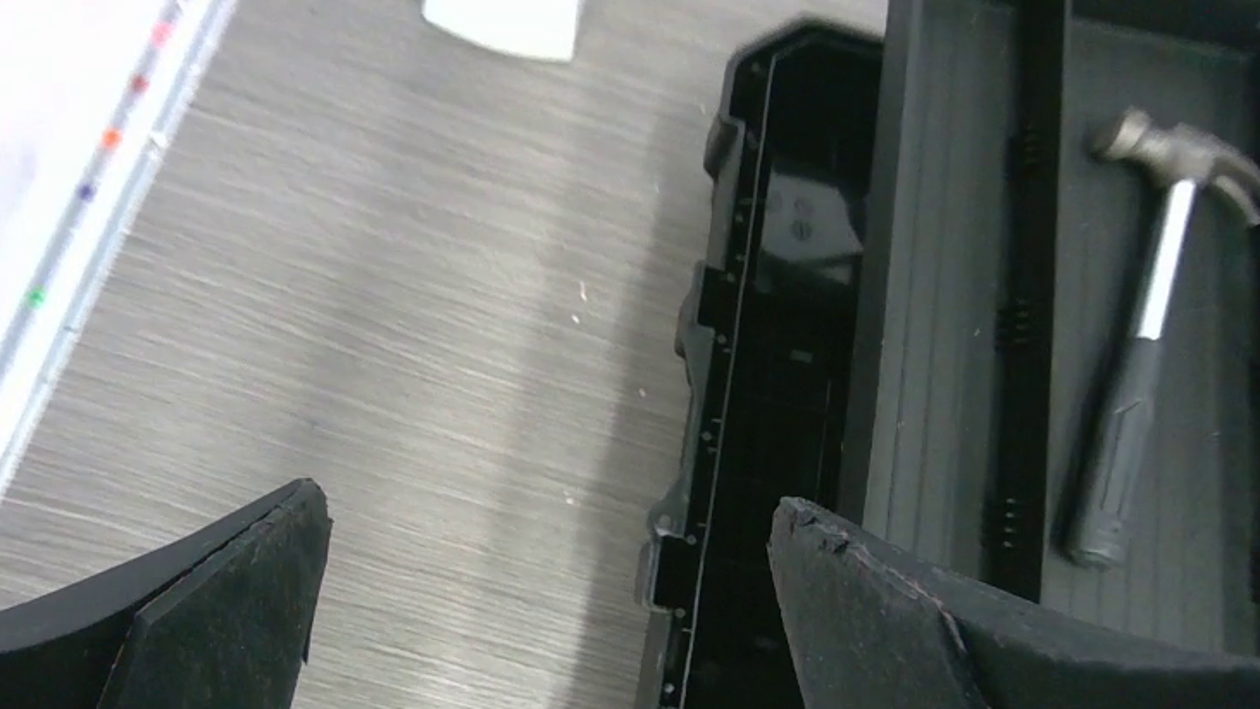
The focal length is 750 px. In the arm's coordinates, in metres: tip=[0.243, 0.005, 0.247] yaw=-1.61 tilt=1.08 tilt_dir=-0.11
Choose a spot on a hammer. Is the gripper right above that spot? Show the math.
Hammer: pixel (1190, 163)
Spot straight below the gripper: (487, 543)
Offset right in the picture ≈ 0.238 m
Offset up in the picture ≈ 0.130 m
Picture right, in the arm's axes = (cos(yaw), sin(yaw)) = (cos(-1.61), sin(-1.61)) = (-0.039, -0.999)
Picture up, in the arm's axes = (-sin(yaw), cos(yaw)) = (0.999, -0.039)
Move = offset right * picture right + offset up * picture up = 0.238 * (-0.039, -0.999) + 0.130 * (0.999, -0.039) = (0.121, -0.243) m
Target = tip + move = (0.243, 0.005) + (0.121, -0.243) = (0.364, -0.238) m
Length of the move = sqrt(0.121^2 + (-0.243)^2) = 0.271 m
Lined up (within 0.02 m)? 0.271 >= 0.02, so no
